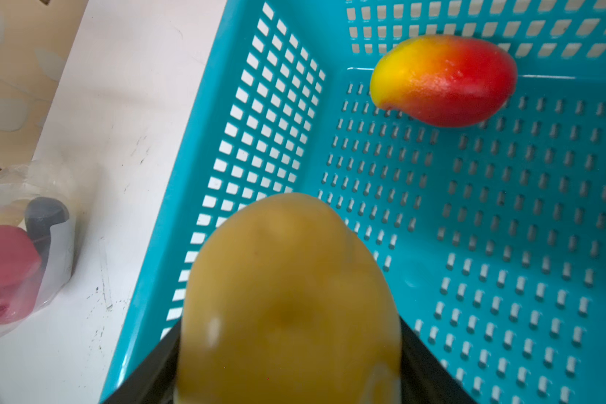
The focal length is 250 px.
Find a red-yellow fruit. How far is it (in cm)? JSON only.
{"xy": [446, 78], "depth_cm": 14.1}
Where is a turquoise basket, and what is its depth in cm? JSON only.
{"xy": [490, 214], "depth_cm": 15.9}
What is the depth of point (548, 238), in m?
0.15
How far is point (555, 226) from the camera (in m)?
0.14
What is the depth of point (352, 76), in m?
0.21
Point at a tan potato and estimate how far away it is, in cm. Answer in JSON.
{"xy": [292, 329], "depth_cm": 5.9}
